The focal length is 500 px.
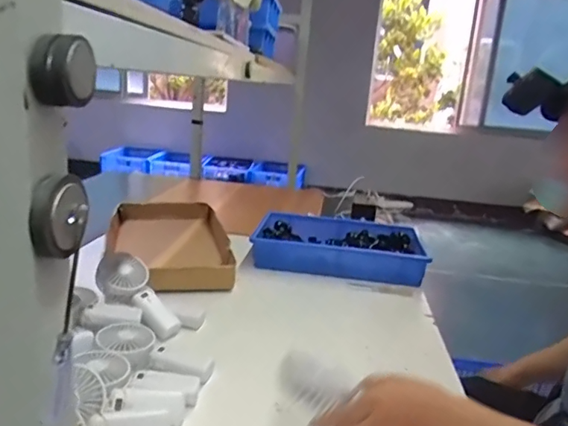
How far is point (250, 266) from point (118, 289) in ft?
1.223

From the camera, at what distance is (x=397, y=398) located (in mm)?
551

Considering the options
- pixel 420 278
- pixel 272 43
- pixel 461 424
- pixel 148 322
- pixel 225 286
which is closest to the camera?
pixel 461 424

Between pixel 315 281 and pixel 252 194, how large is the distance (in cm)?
100.5

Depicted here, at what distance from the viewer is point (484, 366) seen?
1484 millimetres

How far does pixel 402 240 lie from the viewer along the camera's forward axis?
4.367 feet

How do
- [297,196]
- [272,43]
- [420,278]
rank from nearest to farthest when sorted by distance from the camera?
[420,278]
[272,43]
[297,196]

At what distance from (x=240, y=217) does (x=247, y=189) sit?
5.00 inches

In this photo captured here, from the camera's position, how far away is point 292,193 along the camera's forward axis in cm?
202.5

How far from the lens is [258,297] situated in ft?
3.463

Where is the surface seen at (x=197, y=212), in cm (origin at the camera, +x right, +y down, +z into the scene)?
(-24.7, -0.1, 141.7)

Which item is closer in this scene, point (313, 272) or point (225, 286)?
point (225, 286)

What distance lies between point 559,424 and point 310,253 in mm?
578

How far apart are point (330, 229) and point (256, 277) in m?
0.347

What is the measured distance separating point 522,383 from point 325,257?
512 mm

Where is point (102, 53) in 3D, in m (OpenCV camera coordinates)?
(-0.342, -0.300, 0.938)

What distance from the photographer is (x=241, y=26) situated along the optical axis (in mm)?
1068

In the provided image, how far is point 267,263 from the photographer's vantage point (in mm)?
1162

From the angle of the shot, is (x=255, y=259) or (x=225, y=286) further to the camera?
(x=255, y=259)

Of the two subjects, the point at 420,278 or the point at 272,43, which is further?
the point at 272,43

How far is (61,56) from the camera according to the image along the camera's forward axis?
0.760 ft

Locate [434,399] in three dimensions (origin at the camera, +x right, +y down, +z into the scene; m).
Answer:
(0.163, 0.202, 0.539)

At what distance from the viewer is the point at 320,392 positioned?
1.802 feet
